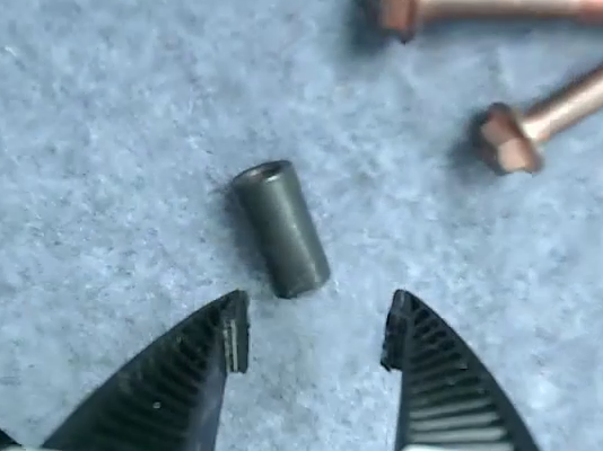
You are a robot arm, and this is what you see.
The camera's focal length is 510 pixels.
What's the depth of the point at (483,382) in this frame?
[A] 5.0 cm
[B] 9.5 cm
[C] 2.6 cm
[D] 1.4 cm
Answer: [B] 9.5 cm
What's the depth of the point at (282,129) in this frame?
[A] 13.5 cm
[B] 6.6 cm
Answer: [A] 13.5 cm
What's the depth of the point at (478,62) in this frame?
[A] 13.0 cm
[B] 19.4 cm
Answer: [A] 13.0 cm
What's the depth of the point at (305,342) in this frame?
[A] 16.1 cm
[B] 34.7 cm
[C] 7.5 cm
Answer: [A] 16.1 cm
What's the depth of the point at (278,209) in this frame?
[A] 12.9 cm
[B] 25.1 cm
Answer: [A] 12.9 cm
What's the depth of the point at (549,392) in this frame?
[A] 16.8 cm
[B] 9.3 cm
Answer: [A] 16.8 cm
